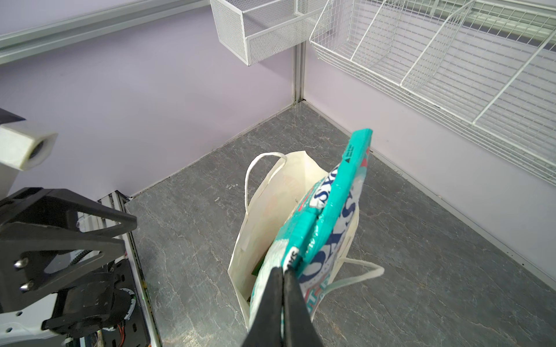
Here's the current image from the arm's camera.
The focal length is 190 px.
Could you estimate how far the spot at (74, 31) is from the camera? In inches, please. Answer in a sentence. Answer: From the lens, the spot at (74, 31) is about 13.9 in away.
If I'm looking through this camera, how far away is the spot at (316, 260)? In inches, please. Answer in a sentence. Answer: The camera sees the spot at (316, 260) at a depth of 3.7 in.
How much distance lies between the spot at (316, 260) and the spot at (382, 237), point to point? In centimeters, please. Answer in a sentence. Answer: A straight line from the spot at (316, 260) to the spot at (382, 237) would be 48.0 cm long.
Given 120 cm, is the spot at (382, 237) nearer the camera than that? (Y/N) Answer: Y
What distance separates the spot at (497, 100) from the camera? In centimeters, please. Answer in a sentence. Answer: The spot at (497, 100) sits 36.7 cm from the camera.
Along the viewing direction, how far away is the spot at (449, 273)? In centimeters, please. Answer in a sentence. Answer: The spot at (449, 273) lies at roughly 43.7 cm from the camera.
